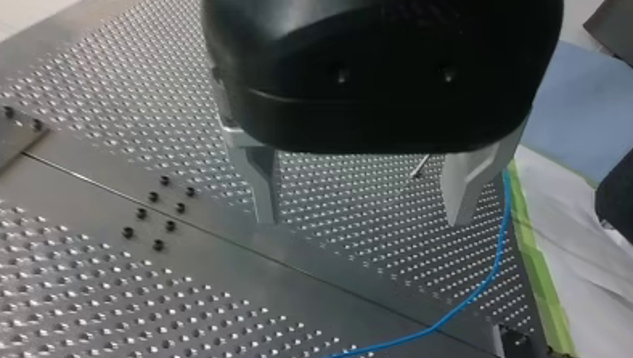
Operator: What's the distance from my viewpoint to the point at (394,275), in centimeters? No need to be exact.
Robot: Roughly 61 centimeters.
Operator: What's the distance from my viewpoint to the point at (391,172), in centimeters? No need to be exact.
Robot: Roughly 80 centimeters.
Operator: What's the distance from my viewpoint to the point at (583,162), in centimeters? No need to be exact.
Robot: Roughly 131 centimeters.
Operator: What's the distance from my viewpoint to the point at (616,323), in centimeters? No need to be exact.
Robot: Roughly 76 centimeters.
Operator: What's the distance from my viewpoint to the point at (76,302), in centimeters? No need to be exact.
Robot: Roughly 40 centimeters.
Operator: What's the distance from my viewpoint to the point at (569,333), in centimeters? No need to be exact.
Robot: Roughly 68 centimeters.
